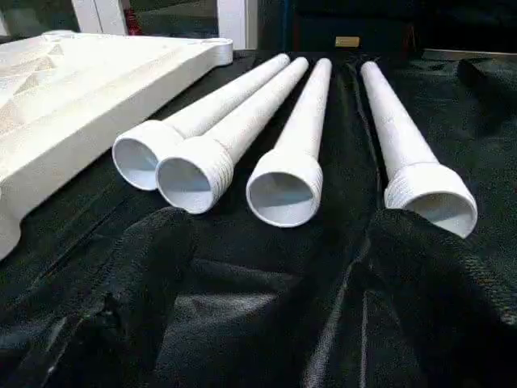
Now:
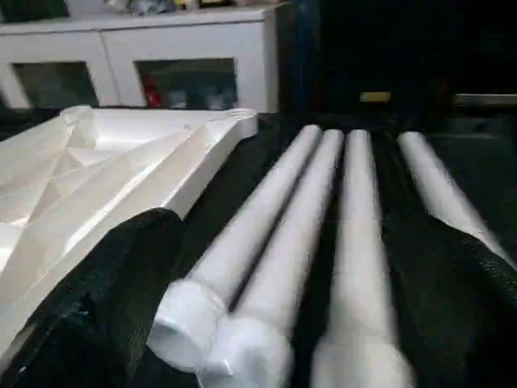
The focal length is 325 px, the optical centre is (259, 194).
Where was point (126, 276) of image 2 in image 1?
on the gripper
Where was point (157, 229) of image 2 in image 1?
on the gripper
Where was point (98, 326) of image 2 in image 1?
on the gripper
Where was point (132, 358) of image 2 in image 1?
on the gripper
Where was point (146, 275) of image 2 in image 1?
on the gripper
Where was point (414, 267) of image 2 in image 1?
on the gripper
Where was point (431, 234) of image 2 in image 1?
on the gripper
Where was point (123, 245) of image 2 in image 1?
on the gripper
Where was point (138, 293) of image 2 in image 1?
on the gripper
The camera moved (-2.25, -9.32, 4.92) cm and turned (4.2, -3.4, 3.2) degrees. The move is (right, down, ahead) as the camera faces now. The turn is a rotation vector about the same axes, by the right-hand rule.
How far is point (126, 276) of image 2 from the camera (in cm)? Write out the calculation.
Same point in image 1: it moves with the camera, so can't triangulate
Depth by eye ≈ 6.9 cm
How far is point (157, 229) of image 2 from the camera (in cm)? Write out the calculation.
Same point in image 1: it moves with the camera, so can't triangulate
Depth by eye ≈ 8.2 cm
